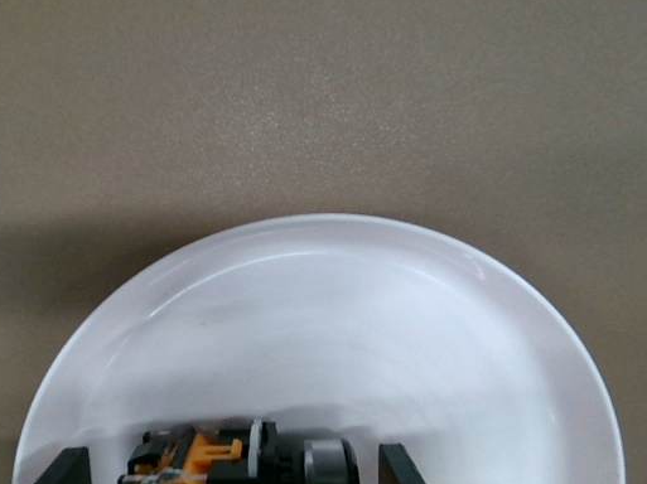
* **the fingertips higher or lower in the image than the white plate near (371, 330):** lower
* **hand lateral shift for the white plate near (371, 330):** 4.4 centimetres to the right
